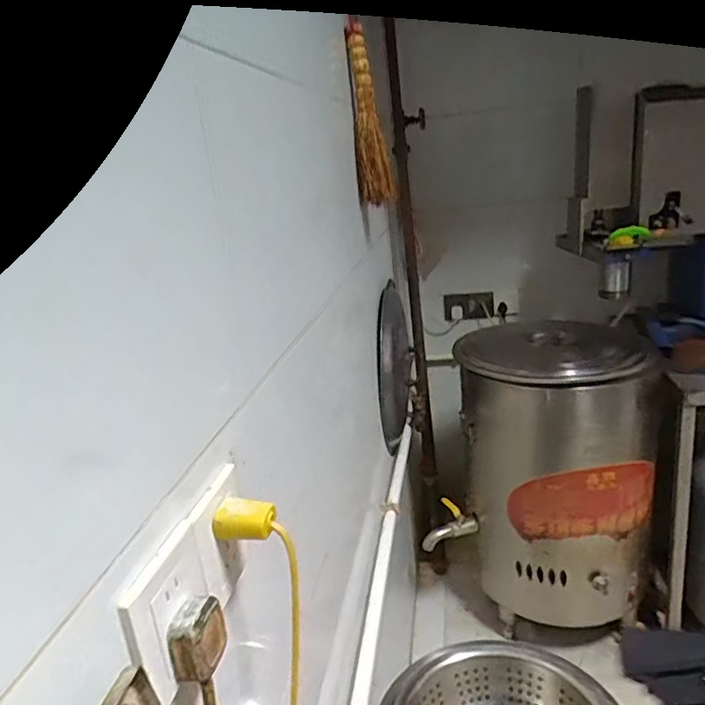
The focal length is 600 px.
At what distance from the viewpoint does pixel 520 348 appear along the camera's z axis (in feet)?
5.298

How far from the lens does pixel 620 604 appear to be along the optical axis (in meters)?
1.553

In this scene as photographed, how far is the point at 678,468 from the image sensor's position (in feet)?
4.823

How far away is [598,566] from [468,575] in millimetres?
460

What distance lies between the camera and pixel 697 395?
141.2 centimetres

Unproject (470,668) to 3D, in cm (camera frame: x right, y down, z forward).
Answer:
(19.8, 52.8, 99.8)

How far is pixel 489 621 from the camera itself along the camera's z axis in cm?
179.9

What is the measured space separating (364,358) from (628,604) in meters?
0.983

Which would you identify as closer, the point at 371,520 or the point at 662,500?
the point at 371,520

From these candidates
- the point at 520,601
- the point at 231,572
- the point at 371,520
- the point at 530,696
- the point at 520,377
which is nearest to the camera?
the point at 231,572

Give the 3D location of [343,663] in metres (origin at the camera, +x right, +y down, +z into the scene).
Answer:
(-0.014, 0.476, 0.912)

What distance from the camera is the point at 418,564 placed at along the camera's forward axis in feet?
6.473

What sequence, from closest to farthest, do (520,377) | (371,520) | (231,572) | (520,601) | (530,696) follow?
(231,572)
(530,696)
(371,520)
(520,377)
(520,601)

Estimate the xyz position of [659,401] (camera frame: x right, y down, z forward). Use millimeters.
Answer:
(724, 115, 1408)

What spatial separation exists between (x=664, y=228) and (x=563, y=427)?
26.12 inches

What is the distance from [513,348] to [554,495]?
1.331 ft

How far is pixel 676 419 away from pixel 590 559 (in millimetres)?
408

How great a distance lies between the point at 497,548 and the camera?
1574mm

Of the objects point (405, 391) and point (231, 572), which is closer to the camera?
point (231, 572)

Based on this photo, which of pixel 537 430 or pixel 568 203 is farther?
pixel 568 203

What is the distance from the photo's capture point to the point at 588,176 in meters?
1.688

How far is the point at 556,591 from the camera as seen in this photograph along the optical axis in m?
1.549

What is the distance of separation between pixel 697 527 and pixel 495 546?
1.611 ft
